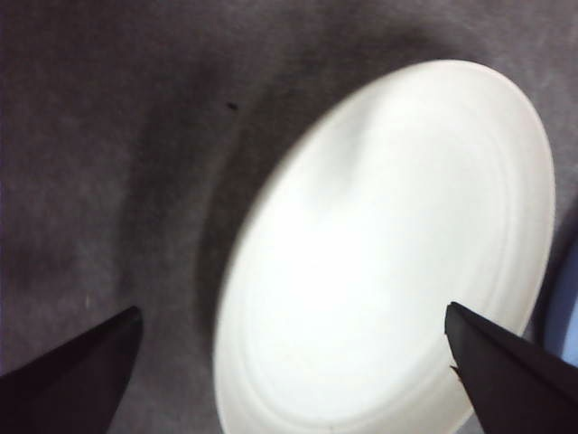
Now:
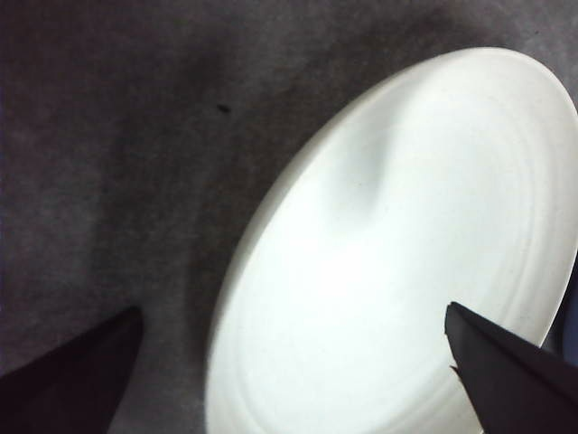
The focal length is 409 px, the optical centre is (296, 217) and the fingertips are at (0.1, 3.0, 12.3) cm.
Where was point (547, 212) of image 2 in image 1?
[521, 212]
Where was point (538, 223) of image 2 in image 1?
[513, 224]
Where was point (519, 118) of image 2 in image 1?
[489, 125]
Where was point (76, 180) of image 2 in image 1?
[109, 161]
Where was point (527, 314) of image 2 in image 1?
[506, 309]
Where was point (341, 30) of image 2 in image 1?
[332, 44]
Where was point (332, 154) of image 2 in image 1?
[316, 154]
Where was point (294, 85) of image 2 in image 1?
[292, 89]
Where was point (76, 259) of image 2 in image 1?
[106, 229]
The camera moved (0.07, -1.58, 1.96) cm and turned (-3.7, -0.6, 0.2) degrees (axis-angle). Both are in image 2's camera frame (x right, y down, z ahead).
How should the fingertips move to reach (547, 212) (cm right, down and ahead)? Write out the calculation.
In image 1: (521, 212)
Lens distortion: small
Corrected for the turn = (521, 212) rotated by (3.7, 0.6, -0.2) degrees = (527, 185)
Disparity in y = 185 - 212 = -27 px
Pixels from centre = 185 - 217 = -32 px
Depth = (focal length * move down - pixels from centre * move ahead) / disparity = (409 * (-1.58) - (-32) * 1.96) / (-27) = (-646.22 - (-62.72)) / (-27) = -583.5 / (-27) = 21.6 cm
Right of the camera = (x - centre x) * depth / focal length = (547 - 296) * 21.6 / 409 = 13.3 cm
Down from the camera = (y - centre y) * depth / focal length = (212 - 217) * 21.6 / 409 = -0.3 cm
From the fingertips = (right, down, depth) - fingertips = (13.3, -0.3, 21.6) - (0.1, 3.0, 12.3) = (13.2, -3.3, 9.3) cm
If I closed now, would that point be between the fingertips? no
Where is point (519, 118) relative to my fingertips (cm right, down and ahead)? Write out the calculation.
In image 1: (489, 125)
Lens distortion: small
Corrected for the turn = (489, 125) rotated by (3.7, 0.6, -0.2) degrees = (497, 96)
Disparity in x = 497 - 519 = -22 px
Pixels from centre = 497 - 296 = 201 px
Depth = (focal length * move right - pixels from centre * move ahead) / disparity = (409 * 0.07 - 201 * 1.96) / (-22) = (28.63 - 393.96) / (-22) = -365.33 / (-22) = 16.6 cm
Right of the camera = (x - centre x) * depth / focal length = (519 - 296) * 16.6 / 409 = 9.1 cm
Down from the camera = (y - centre y) * depth / focal length = (118 - 217) * 16.6 / 409 = -4.0 cm
From the fingertips = (right, down, depth) - fingertips = (9.1, -4.0, 16.6) - (0.1, 3.0, 12.3) = (9.0, -7.0, 4.3) cm
If I closed now, would that point be between the fingertips? no
